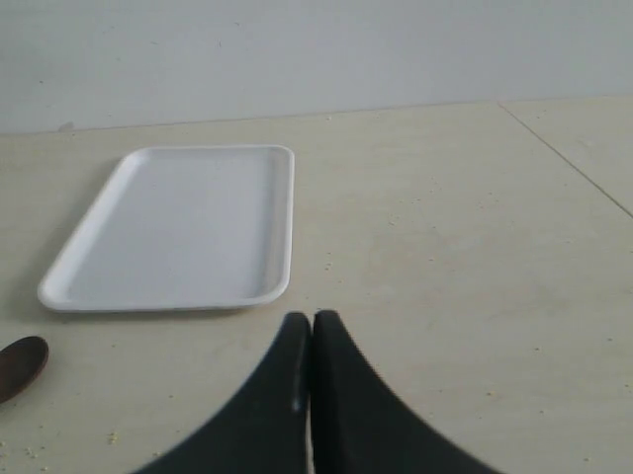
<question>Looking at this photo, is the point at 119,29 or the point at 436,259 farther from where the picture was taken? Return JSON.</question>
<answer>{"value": "point at 119,29"}</answer>
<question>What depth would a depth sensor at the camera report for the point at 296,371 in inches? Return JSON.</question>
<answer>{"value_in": 3.4}</answer>
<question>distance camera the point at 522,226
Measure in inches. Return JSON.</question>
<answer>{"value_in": 17.8}</answer>
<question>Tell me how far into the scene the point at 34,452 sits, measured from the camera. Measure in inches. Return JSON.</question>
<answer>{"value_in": 11.1}</answer>
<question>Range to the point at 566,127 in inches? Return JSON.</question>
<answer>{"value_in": 24.6}</answer>
